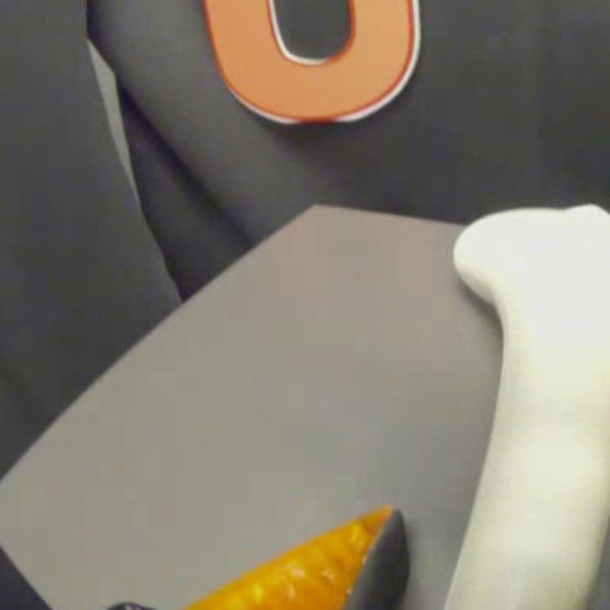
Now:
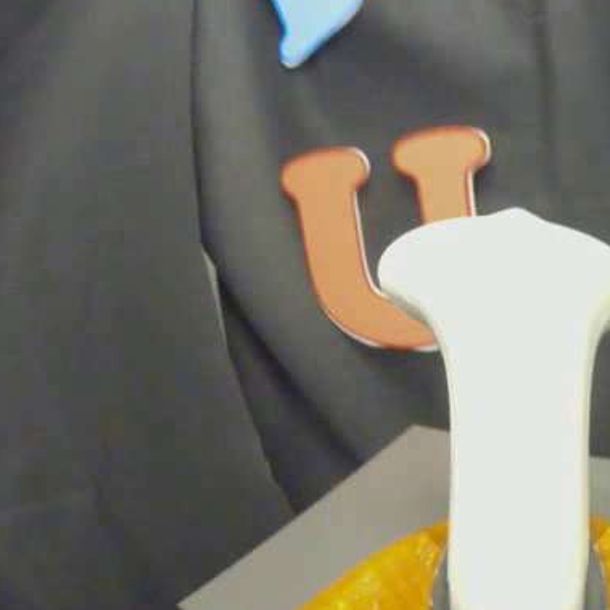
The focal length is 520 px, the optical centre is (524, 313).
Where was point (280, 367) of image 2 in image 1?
[185, 179]
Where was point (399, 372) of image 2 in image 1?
[313, 152]
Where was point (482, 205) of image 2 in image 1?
out of view
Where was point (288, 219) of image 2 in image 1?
out of view
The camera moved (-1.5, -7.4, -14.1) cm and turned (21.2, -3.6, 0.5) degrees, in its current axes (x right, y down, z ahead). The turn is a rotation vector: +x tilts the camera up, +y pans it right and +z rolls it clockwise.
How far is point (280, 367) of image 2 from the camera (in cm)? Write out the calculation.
Match in image 1: (185, 179)
Lens distortion: too large to triangulate
Depth by eye: about 70.3 cm
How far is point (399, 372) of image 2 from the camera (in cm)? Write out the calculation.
Match in image 1: (313, 152)
Lens distortion: too large to triangulate
Depth by eye: about 66.8 cm
